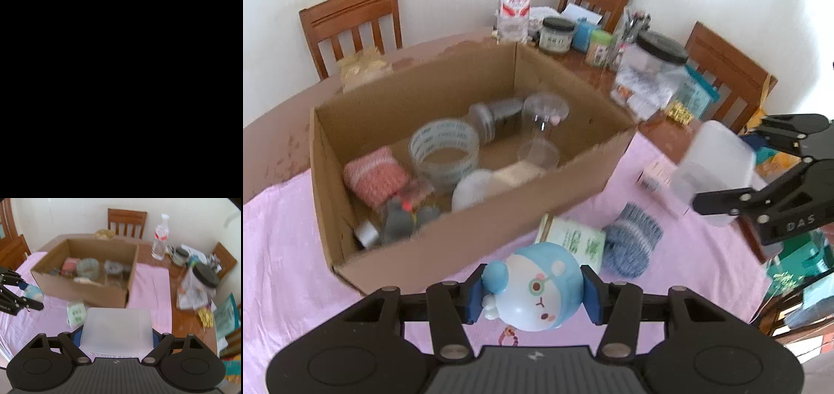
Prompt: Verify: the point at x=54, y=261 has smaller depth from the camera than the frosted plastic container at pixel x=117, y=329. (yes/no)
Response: no

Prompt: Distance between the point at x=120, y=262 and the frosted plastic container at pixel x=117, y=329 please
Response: That's roughly 34.1 cm.

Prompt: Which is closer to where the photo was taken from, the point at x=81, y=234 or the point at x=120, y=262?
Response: The point at x=120, y=262 is nearer.

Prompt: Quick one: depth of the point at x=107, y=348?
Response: I'd say 10.3 cm.

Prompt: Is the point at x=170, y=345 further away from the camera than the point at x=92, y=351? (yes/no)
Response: no

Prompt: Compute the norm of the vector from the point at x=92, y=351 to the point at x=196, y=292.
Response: Best guess: 32.8 cm.

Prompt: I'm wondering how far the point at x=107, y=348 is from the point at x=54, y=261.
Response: Estimated: 37.2 cm.

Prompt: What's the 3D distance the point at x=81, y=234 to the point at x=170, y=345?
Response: Around 79.8 cm.

